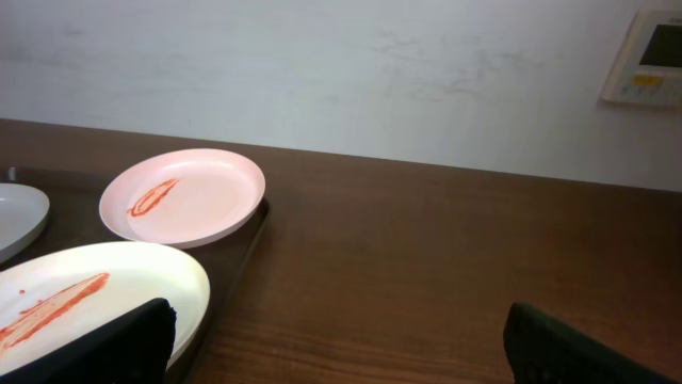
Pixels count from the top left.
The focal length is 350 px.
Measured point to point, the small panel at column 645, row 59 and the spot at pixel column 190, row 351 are 0.681 meters apart.
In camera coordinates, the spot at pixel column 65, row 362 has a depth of 0.061 meters.
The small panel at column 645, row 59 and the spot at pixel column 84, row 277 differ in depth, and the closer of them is the spot at pixel column 84, row 277.
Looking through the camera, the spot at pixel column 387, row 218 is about 0.454 meters away.
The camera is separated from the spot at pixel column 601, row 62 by 0.510 meters.
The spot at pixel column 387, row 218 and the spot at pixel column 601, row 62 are 0.403 meters apart.
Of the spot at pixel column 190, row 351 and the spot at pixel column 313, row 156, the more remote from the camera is the spot at pixel column 313, row 156.
